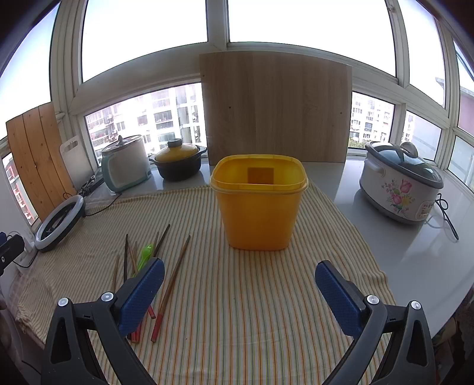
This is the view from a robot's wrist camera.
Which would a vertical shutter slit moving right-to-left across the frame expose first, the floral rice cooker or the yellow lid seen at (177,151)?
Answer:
the floral rice cooker
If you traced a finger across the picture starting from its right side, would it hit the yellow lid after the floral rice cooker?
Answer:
yes
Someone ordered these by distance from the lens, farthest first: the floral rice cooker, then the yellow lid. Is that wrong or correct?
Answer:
wrong
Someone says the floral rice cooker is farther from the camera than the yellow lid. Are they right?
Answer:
no
